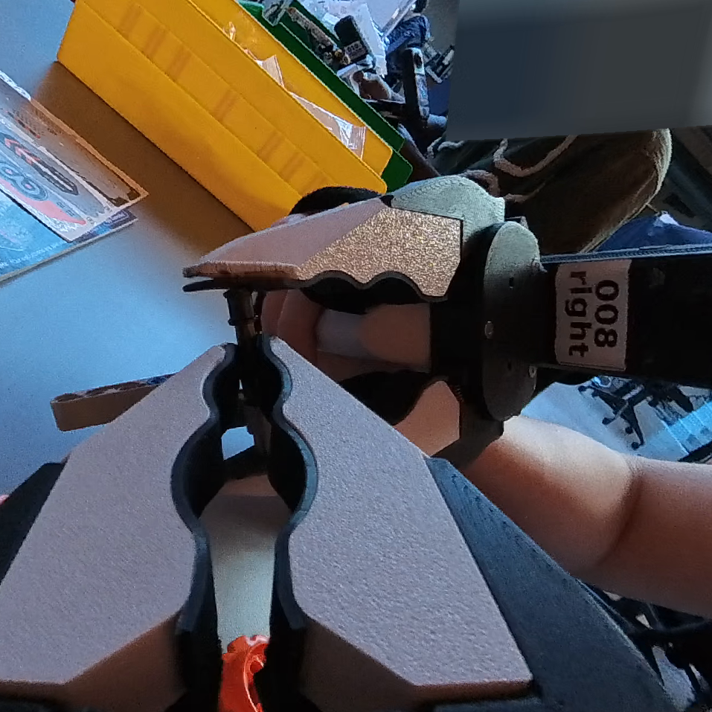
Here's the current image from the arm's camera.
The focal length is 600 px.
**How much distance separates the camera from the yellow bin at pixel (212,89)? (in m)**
That's 0.467 m.

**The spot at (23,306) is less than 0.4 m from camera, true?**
Yes.

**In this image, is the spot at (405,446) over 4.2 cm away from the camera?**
Yes.

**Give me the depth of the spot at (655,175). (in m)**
Roughly 1.057 m.

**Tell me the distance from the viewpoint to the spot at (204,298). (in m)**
It's about 0.376 m away.

